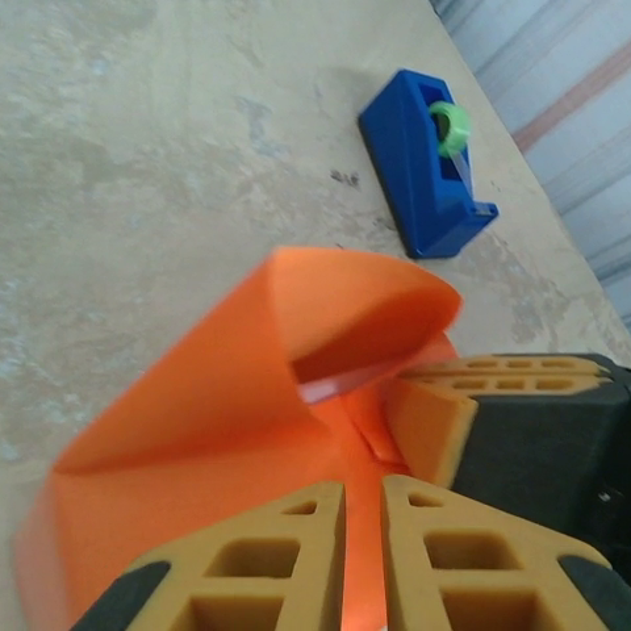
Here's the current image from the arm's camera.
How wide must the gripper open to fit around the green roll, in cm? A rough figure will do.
3
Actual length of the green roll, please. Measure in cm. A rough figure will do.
4
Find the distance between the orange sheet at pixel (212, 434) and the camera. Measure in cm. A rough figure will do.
11
